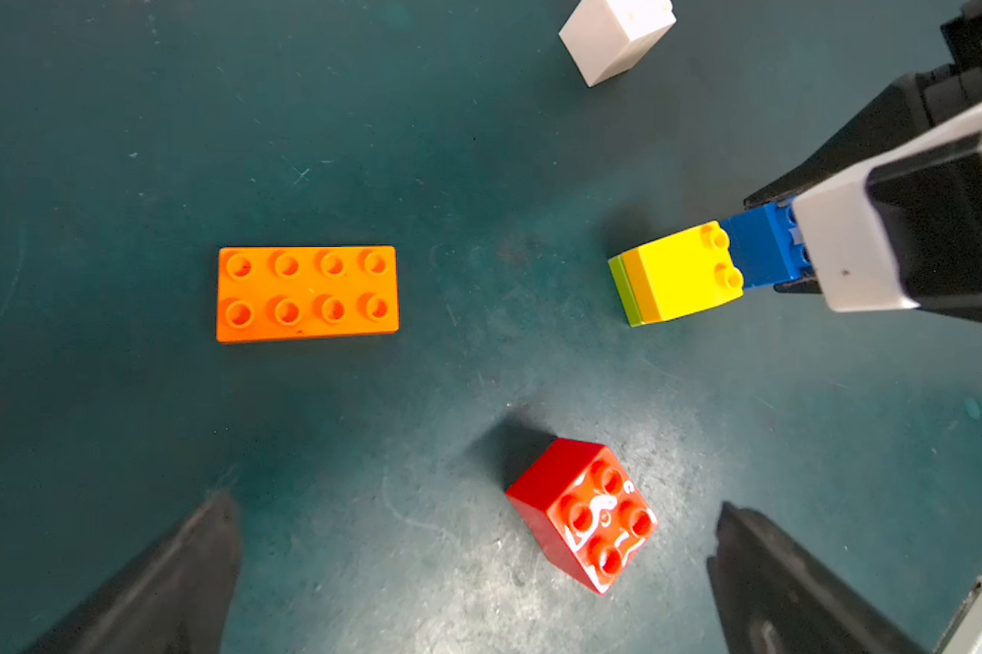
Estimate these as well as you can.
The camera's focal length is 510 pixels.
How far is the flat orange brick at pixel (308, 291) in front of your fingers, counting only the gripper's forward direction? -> Estimated 98 mm.
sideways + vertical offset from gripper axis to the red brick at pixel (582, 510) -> The alignment correction needed for the red brick at pixel (582, 510) in the gripper's frame is 34 mm to the right and 57 mm down.
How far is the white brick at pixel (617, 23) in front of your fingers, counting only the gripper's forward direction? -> Estimated 187 mm.
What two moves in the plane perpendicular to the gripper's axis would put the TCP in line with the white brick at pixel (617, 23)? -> Move the gripper 63 mm to the right and 72 mm up.
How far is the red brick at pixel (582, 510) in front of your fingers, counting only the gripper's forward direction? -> Estimated 50 mm.
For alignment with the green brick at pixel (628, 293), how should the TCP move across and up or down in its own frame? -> To line the gripper up with the green brick at pixel (628, 293) in its own frame, it should move 67 mm to the right and 29 mm down.
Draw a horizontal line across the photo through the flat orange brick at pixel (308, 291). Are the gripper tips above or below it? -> In the photo, the gripper tips are below the flat orange brick at pixel (308, 291).
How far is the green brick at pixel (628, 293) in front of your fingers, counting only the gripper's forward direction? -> Estimated 132 mm.
